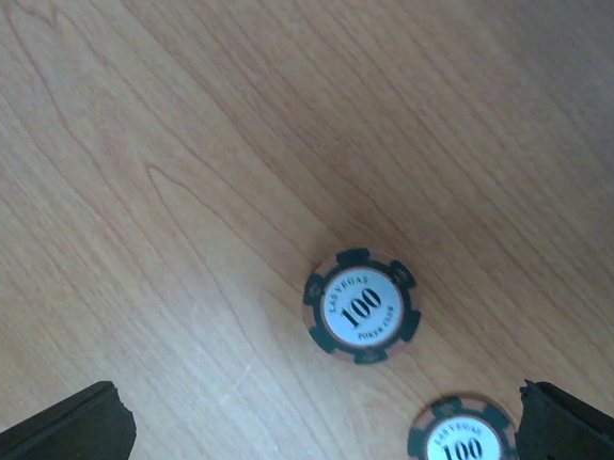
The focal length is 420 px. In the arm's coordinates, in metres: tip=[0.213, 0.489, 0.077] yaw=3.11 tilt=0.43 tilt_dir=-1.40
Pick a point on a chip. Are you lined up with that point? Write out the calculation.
Chip: pixel (360, 314)
Going straight down, the gripper lands at: (334, 350)
Error right in the picture ≈ 0.009 m
Error up in the picture ≈ 0.012 m
Picture right, in the arm's axes = (cos(yaw), sin(yaw)) = (cos(3.11), sin(3.11)) = (-1.000, 0.032)
Picture up, in the arm's axes = (-sin(yaw), cos(yaw)) = (-0.032, -1.000)
Move = error right × picture right + error up × picture up = 0.009 × (-1.000, 0.032) + 0.012 × (-0.032, -1.000) = (-0.009, -0.012) m
Goal = tip + move = (0.213, 0.489) + (-0.009, -0.012) = (0.204, 0.477) m
Distance to move = √((-0.009)² + (-0.012)²) = 0.015 m
Lined up (within 0.02 m)? 0.015 < 0.02, so yes
